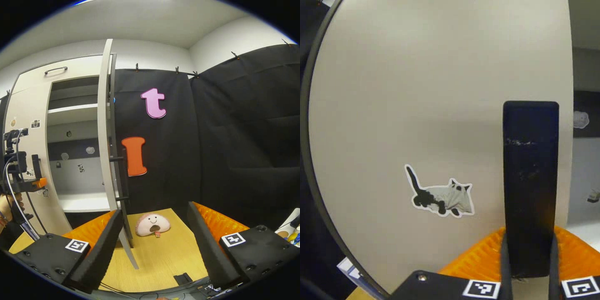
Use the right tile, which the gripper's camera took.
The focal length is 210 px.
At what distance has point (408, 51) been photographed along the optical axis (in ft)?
0.48

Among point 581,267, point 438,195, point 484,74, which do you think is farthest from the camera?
point 438,195

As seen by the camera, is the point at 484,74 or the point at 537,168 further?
the point at 484,74

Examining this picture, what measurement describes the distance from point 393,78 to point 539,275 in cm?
20.1

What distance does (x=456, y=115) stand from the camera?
0.14m

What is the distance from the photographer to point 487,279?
8.2cm

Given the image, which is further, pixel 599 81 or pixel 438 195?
pixel 599 81

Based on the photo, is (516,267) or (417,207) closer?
(516,267)

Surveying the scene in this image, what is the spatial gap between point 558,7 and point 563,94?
8.8 centimetres

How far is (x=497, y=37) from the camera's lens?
0.13 metres

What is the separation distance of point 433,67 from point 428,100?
0.03 m

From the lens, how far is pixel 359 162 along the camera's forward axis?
0.569ft

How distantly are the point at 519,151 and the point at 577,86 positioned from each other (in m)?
0.39

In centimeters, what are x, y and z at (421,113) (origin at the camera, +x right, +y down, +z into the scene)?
(-2.3, -3.0, 15.0)

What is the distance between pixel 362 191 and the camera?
17.9cm

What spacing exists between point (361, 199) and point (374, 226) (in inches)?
1.30

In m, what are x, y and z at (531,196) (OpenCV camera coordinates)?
(0.044, 0.031, 0.106)

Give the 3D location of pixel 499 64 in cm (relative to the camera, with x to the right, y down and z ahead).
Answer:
(3.1, -6.9, 13.0)

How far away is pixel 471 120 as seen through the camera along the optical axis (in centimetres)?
14.2

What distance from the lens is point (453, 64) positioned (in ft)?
0.45

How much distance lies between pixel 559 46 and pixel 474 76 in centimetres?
6.9

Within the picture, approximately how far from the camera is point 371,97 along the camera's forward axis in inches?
6.29

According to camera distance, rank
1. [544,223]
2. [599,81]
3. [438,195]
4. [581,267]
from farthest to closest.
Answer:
[599,81]
[438,195]
[544,223]
[581,267]
